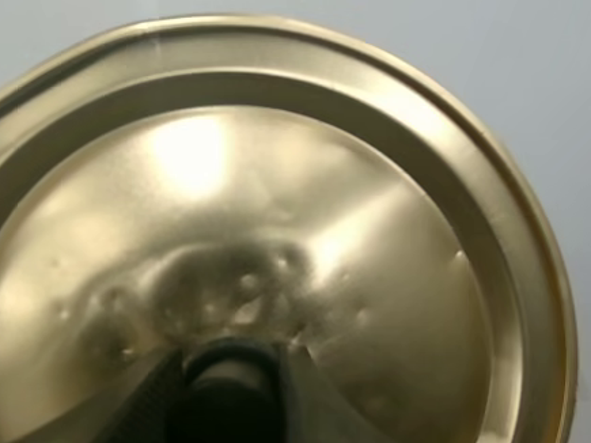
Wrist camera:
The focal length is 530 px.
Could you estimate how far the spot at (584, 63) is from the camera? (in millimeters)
306 millimeters
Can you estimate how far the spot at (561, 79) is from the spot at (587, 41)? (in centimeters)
2.7 centimeters
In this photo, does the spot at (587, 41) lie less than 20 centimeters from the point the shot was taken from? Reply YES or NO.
NO
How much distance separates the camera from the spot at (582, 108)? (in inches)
12.0 inches
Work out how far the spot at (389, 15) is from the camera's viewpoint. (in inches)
11.8 inches
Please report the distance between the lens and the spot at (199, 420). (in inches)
4.3 inches
